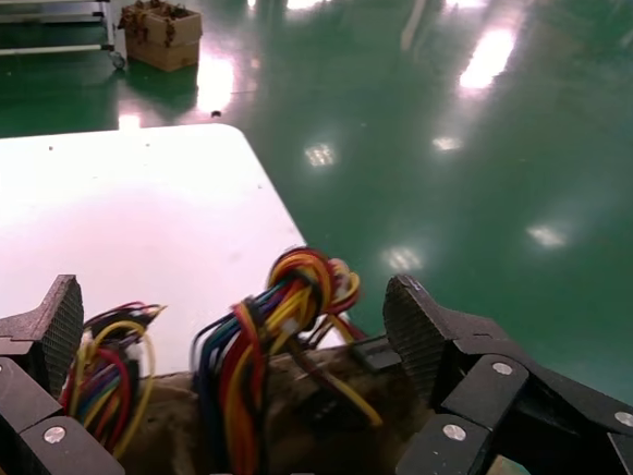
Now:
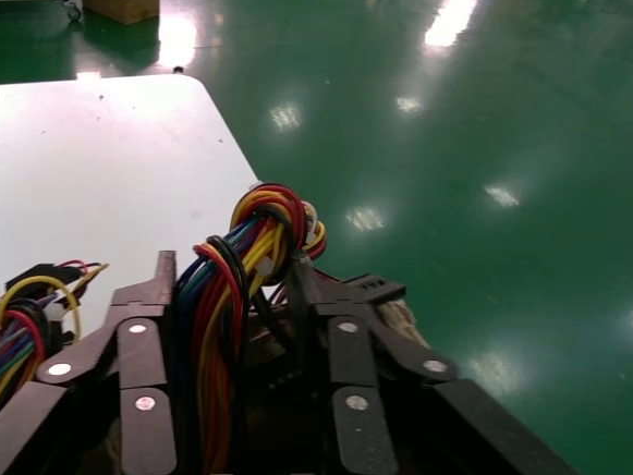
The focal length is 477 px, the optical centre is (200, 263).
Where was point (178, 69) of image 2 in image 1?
[215, 113]
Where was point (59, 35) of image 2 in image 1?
[104, 82]
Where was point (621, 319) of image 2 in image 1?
out of view
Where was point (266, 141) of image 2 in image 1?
[302, 181]
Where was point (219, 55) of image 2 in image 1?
[255, 99]
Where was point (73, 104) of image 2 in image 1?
[121, 151]
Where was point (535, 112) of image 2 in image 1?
[578, 152]
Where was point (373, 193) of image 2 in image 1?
[408, 233]
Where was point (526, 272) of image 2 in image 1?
[573, 316]
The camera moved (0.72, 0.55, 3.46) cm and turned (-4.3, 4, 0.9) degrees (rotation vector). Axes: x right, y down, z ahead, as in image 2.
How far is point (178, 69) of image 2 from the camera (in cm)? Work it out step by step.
Match in image 1: (215, 113)
Lens distortion: small
With the camera's turn undone = (215, 113) rotated by (4.3, -4, -0.9) degrees = (179, 73)
Shift in y = 73 - 69 = 4 px, too small to triangulate
Estimated depth: about 222.0 cm
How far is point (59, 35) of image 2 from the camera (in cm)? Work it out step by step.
Match in image 1: (104, 82)
Lens distortion: small
With the camera's turn undone = (104, 82) rotated by (4.3, -4, -0.9) degrees = (62, 38)
Shift in x = 62 - 59 = 3 px, too small to triangulate
Estimated depth: about 238.4 cm
